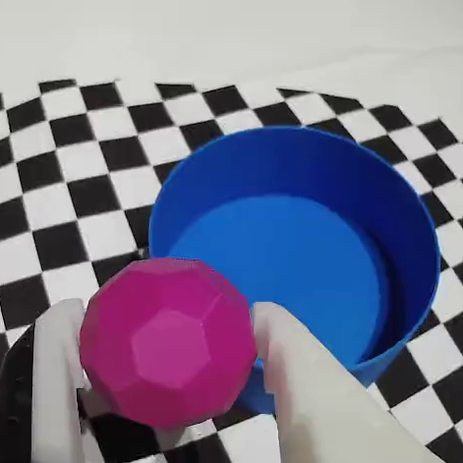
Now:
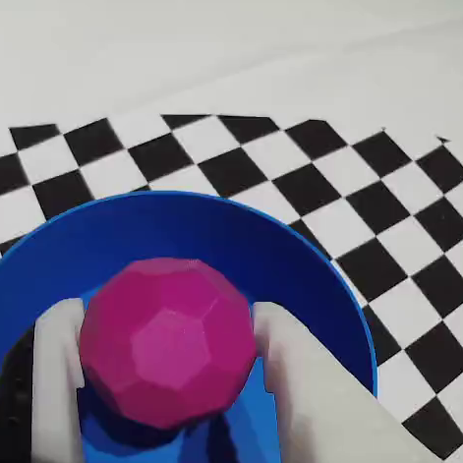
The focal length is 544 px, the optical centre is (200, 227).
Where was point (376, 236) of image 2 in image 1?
[432, 189]
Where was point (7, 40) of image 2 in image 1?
[143, 15]
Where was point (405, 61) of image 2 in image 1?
[458, 70]
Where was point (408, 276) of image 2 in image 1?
[455, 220]
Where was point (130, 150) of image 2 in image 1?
[254, 110]
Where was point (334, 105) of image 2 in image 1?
[405, 94]
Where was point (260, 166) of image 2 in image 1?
[350, 132]
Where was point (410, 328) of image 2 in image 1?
[453, 254]
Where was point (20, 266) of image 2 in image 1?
[193, 169]
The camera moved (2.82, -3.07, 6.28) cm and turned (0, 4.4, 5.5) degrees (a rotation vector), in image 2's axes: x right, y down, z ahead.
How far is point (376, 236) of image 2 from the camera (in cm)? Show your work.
Match in image 1: (432, 189)
Lens distortion: too large to triangulate
Depth by eye ≈ 18.2 cm
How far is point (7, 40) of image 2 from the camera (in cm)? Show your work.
Match in image 1: (143, 15)
Lens distortion: too large to triangulate
Depth by eye ≈ 24.9 cm
